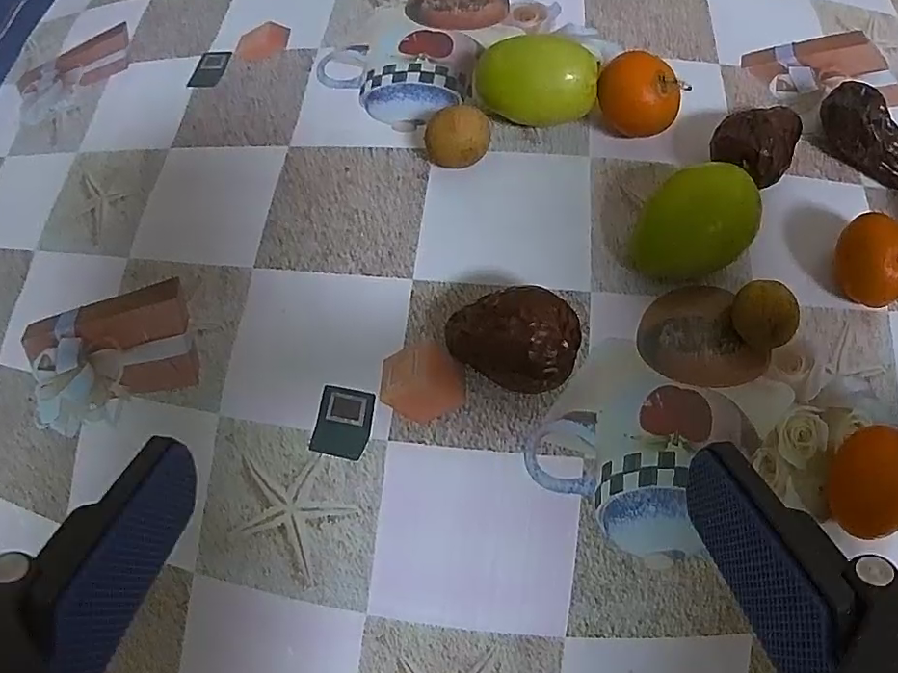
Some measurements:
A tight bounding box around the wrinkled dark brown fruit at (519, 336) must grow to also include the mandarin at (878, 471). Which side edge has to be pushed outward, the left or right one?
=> right
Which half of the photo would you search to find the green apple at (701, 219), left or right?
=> right
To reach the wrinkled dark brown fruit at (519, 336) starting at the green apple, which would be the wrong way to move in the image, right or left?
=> right
